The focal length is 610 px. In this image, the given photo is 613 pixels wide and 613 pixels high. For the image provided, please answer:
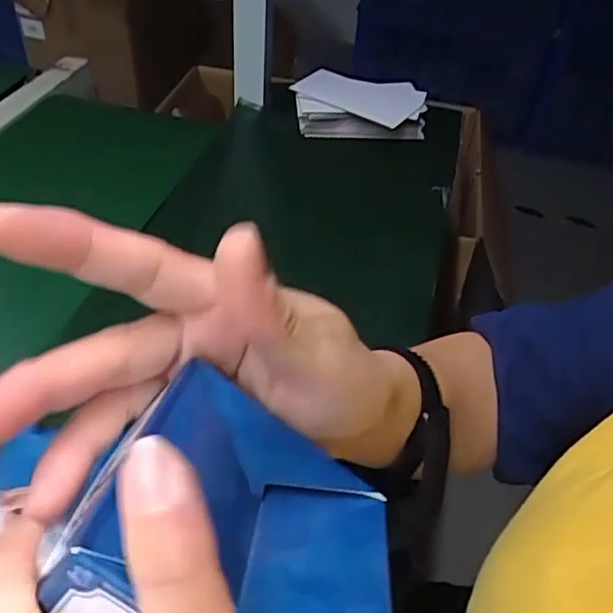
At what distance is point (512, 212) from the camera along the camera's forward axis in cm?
186.0

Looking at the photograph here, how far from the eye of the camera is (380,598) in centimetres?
16.6

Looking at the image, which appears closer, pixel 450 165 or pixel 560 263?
pixel 450 165

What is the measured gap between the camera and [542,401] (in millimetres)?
313

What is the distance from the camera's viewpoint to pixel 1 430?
150 millimetres

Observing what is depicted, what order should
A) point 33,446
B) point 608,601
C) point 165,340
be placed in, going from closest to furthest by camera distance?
1. point 165,340
2. point 608,601
3. point 33,446

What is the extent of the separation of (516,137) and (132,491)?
2045 millimetres

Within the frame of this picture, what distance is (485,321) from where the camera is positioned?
1.231ft

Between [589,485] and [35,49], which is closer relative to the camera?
[589,485]

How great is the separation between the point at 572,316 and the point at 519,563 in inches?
5.40

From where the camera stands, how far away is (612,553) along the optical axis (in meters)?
0.22

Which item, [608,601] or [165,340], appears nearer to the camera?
[165,340]

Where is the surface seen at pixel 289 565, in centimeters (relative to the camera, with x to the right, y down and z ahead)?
(-0.5, 7.1, 16.5)

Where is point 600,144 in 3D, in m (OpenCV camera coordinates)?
(0.923, -0.508, 1.906)

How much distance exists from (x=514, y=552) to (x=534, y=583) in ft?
0.06

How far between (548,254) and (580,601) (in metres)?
1.76

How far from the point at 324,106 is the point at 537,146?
1.44m

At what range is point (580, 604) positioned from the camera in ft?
0.71

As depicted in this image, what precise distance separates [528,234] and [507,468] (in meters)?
1.64

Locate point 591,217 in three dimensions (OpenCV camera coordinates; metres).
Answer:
(0.877, -0.272, 1.866)

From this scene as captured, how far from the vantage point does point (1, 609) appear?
119 mm

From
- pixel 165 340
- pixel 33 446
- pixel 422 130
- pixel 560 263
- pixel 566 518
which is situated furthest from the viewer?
pixel 560 263

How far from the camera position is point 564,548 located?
232 mm
